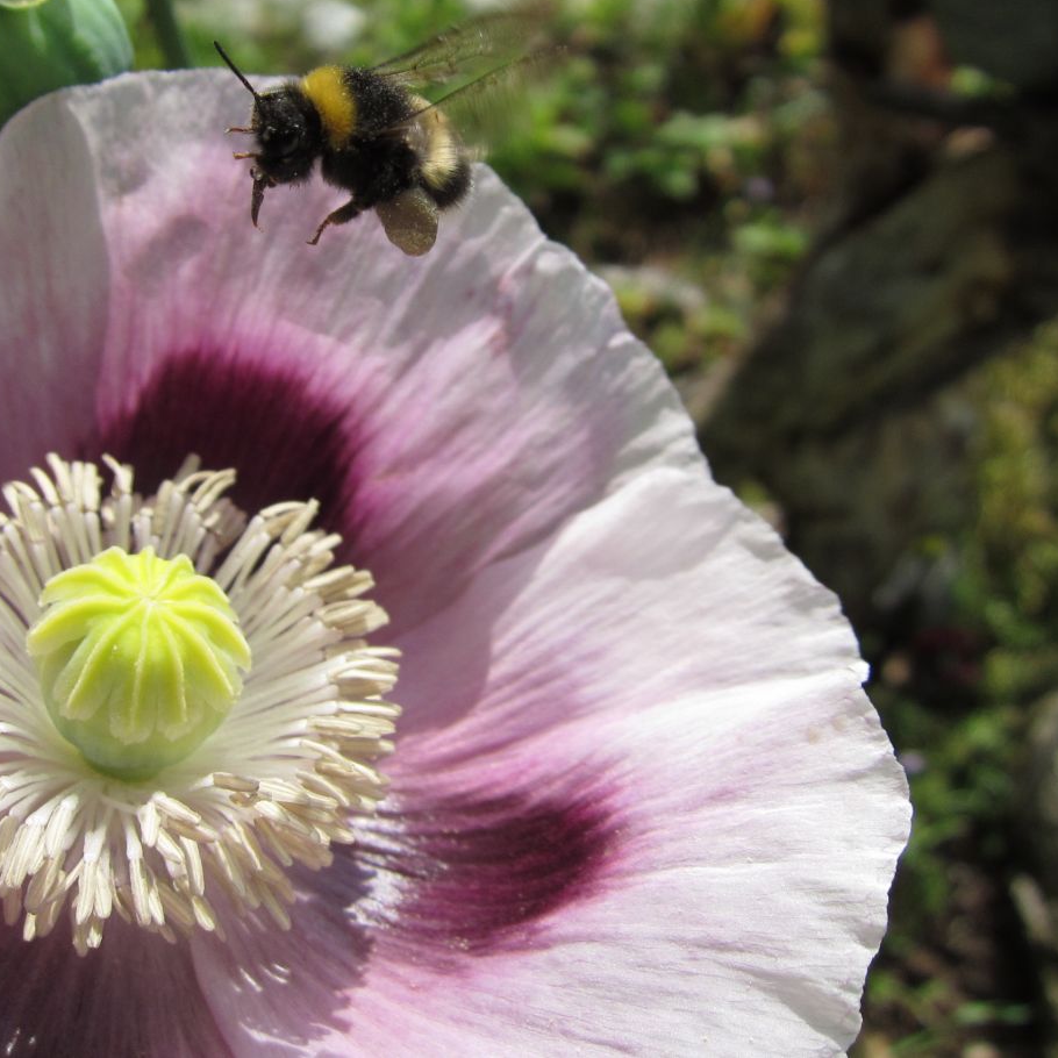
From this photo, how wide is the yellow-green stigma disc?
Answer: Approximately 0.6 inches.
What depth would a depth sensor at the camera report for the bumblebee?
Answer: Maybe 7.7 inches.
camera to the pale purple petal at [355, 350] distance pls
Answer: Around 8.2 inches.
